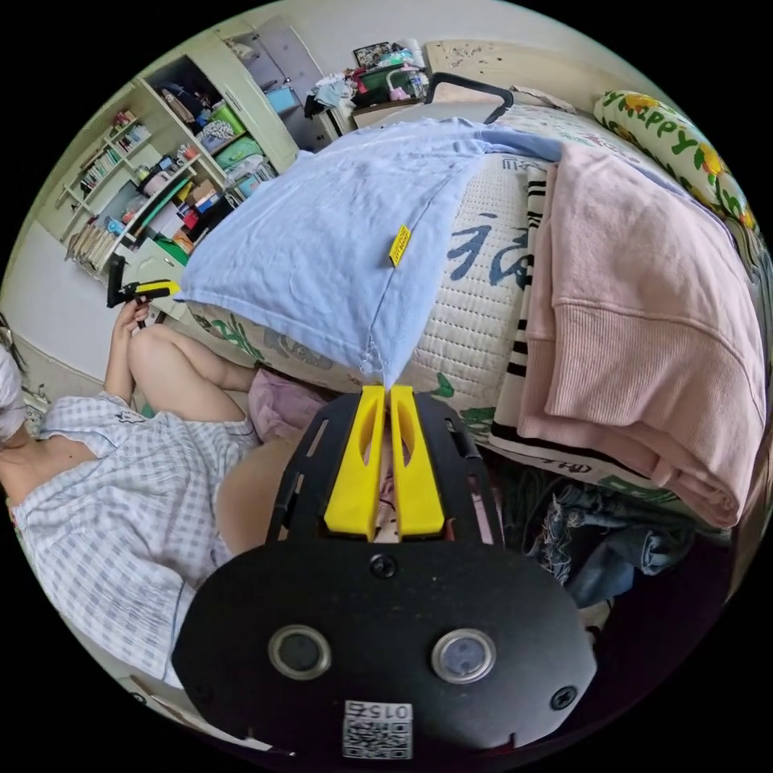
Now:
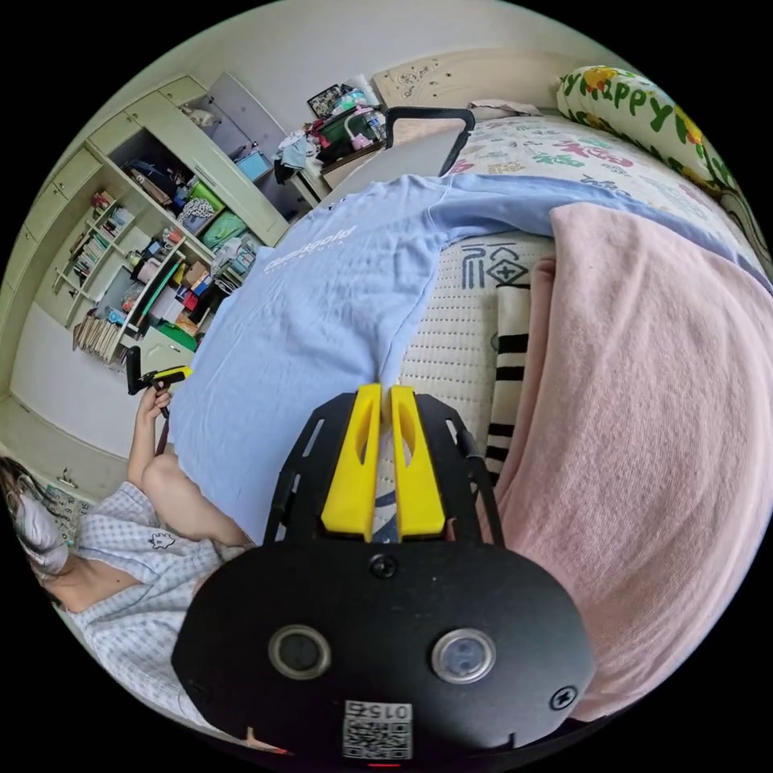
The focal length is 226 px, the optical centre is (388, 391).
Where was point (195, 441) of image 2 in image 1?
[228, 258]
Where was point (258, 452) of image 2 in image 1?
[332, 224]
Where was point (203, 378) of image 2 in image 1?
[241, 223]
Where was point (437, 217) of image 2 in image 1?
[485, 138]
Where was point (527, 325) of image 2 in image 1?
[545, 179]
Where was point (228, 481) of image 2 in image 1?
[282, 256]
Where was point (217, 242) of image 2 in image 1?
[229, 164]
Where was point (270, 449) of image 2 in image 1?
[348, 218]
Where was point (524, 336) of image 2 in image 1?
[544, 182]
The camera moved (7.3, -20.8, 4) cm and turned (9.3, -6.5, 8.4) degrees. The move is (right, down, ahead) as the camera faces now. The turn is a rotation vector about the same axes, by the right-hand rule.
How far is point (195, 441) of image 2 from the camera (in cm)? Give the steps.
Same point in image 1: (228, 258)
Lens distortion: too large to triangulate
Depth ≈ 28.9 cm
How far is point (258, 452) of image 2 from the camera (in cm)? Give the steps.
Same point in image 1: (332, 224)
Lens distortion: too large to triangulate
Depth ≈ 21.0 cm
